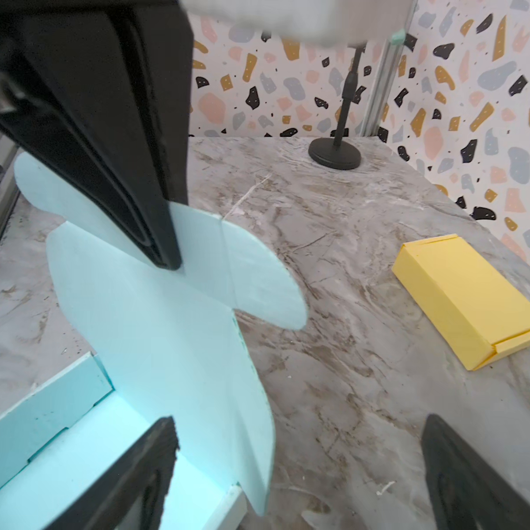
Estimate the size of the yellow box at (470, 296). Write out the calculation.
Real span ≈ 15.6 cm
Endpoints: (427, 239), (513, 352)
Span in the image = √((513 − 427)² + (352 − 239)²) = 142 px
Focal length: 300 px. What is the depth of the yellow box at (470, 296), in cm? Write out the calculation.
Depth = focal length × real span ÷ span in the image = 300 × 15.6 ÷ 142 = 33.0 cm
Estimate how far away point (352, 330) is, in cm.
33.1
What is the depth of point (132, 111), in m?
0.09
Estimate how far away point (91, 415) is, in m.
0.23
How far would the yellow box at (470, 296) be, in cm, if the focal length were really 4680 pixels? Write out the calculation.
Depth = focal length × real span ÷ span in the image = 4680 × 15.6 ÷ 142 = 514.1 cm
